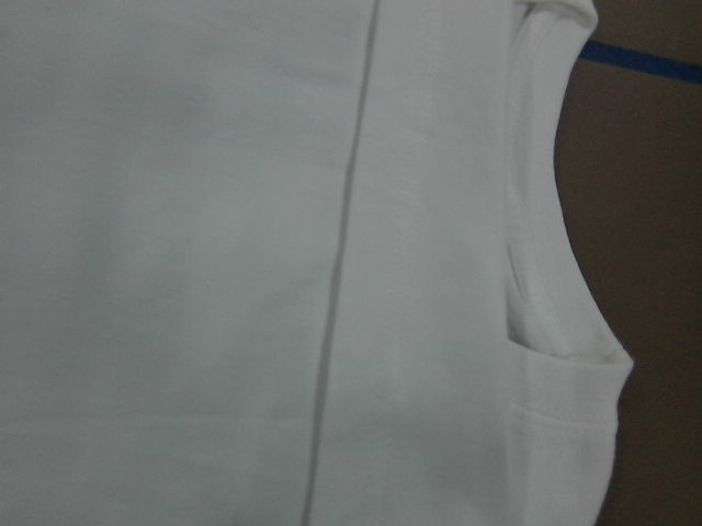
> hey which is further back, the spot at (557,263) or the spot at (31,114)
The spot at (557,263), by depth.
> Determine the distance from the spot at (31,114) to the spot at (557,263). I need it in meters.
About 0.185 m, straight-line.
> How far is it from the spot at (71,269) over to the spot at (160,225)? I need it in meters.
It's about 0.028 m.
> Where along the depth axis is the spot at (442,176), counting from the camera? I need it in meters.
It's roughly 0.187 m from the lens.
> Not the pixel distance, the real one: how far is the spot at (442,176) from the spot at (310,438)? I need it in meters.
Around 0.102 m, point to point.
> Estimate the camera's range to the spot at (160,225). I need it in meters.
About 0.158 m from the camera.
> camera to the spot at (71,269) distance pls
I need it in meters.
It's 0.149 m away.
